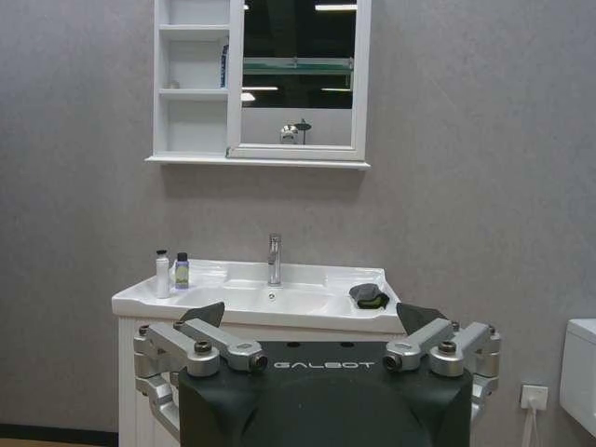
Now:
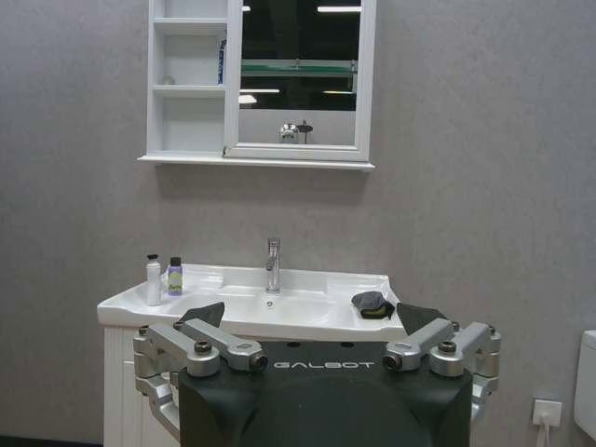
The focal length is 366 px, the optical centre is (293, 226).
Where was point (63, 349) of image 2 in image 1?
[74, 342]
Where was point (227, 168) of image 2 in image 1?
[230, 167]
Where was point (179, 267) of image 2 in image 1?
[186, 262]
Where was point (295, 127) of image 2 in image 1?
[294, 127]
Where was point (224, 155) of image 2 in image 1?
[228, 156]
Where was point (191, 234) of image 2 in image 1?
[196, 230]
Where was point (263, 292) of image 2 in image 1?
[265, 286]
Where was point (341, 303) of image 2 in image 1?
[339, 294]
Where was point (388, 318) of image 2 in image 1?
[383, 307]
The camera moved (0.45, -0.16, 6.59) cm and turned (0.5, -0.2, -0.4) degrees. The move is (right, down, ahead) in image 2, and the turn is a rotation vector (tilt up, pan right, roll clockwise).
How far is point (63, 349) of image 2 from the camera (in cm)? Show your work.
Match in image 1: (74, 342)
Lens distortion: small
Without the rotation = (74, 342) rotated by (-0.5, 0.2, 0.4) degrees = (74, 344)
Shift in x = 74 - 63 = 11 px
Pixels from centre = 74 - 293 = -219 px
Depth = (focal length * move right - pixels from centre * move ahead) / shift = (366 * 0.45 - (-219) * 6.59) / 11 = (164.7 - (-1443.21)) / 11 = 1607.91 / 11 = 146.2 cm
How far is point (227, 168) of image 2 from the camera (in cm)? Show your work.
Match in image 1: (230, 167)
Lens distortion: small
Without the rotation = (230, 167) rotated by (-0.5, 0.2, 0.4) degrees = (232, 170)
Shift in x = 232 - 227 = 5 px, too small to triangulate
Estimated depth ≈ 132.9 cm
